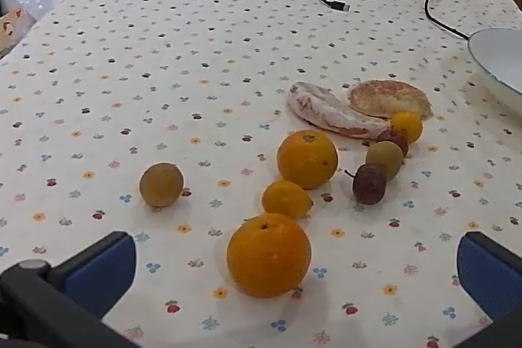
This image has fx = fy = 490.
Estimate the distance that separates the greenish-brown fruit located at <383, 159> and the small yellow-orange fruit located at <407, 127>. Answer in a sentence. The distance from the greenish-brown fruit located at <383, 159> to the small yellow-orange fruit located at <407, 127> is 2.2 inches.
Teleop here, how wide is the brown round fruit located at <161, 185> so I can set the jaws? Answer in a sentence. A grasp on the brown round fruit located at <161, 185> requires a jaw opening of about 1.1 inches.
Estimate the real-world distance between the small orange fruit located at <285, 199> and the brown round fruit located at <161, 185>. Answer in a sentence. The segment joining the small orange fruit located at <285, 199> and the brown round fruit located at <161, 185> has a length of 2.9 inches.
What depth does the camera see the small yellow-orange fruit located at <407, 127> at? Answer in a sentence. Measured from the camera, the small yellow-orange fruit located at <407, 127> is 14.4 inches away.
